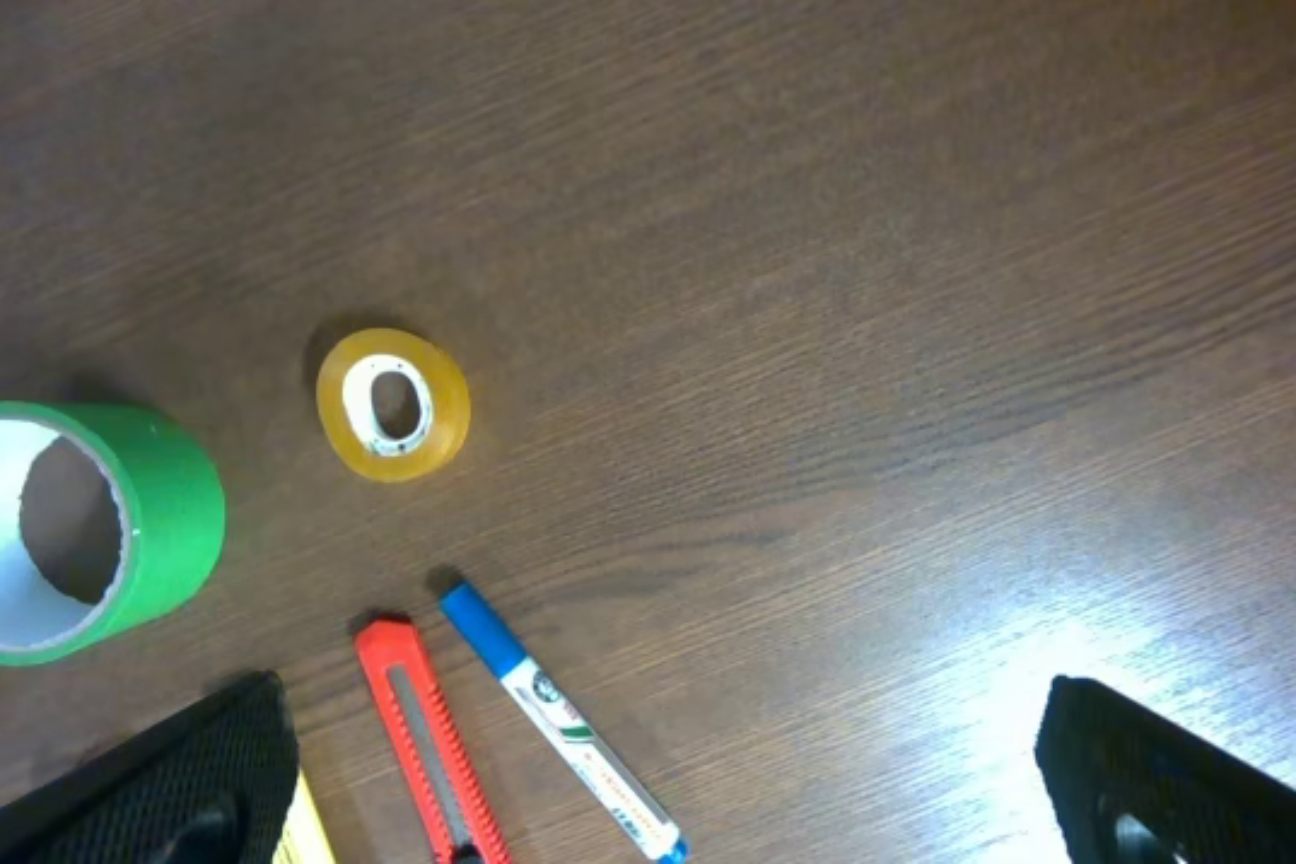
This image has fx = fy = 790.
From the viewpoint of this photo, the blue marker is 30.0 cm away.
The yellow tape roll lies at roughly 29.0 cm from the camera.
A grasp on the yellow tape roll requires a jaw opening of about 5.4 cm.
